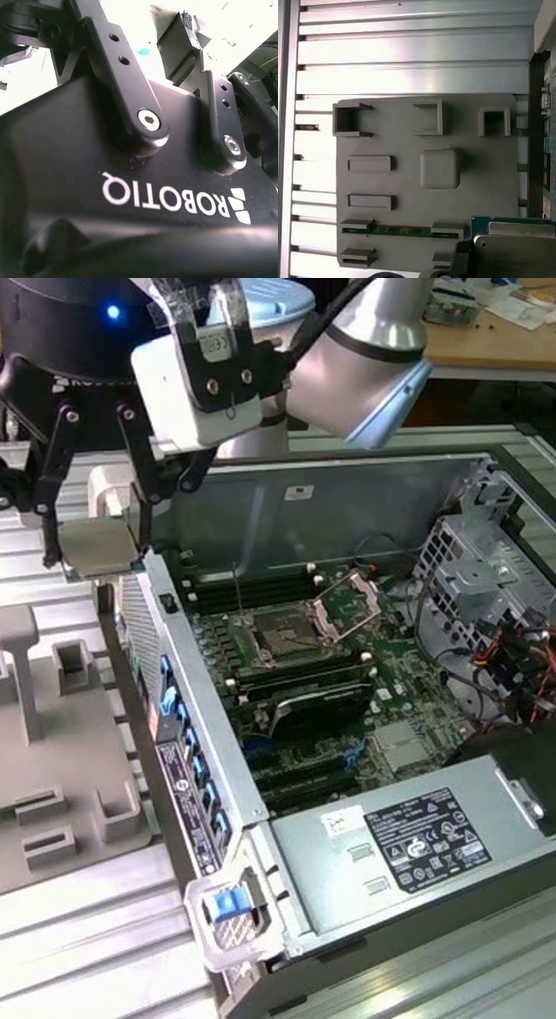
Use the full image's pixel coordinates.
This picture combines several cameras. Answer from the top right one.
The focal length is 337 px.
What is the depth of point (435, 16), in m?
0.387
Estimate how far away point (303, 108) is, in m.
0.419
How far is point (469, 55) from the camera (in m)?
0.375
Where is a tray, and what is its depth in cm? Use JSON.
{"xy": [426, 173], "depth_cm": 25.2}
